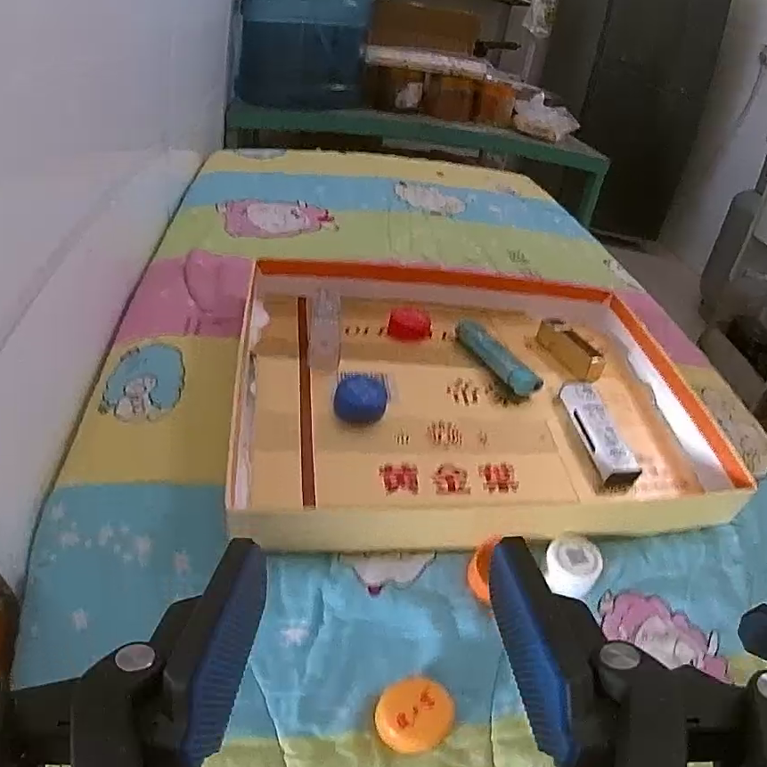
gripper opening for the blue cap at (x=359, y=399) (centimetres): 3.0
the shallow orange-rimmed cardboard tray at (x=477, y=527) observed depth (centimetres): 24.7
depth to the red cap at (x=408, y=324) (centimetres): 38.1
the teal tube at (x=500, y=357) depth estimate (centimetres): 35.8
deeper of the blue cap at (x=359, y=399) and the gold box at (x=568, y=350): gold box
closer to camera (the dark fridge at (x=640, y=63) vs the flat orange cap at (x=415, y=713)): flat orange cap
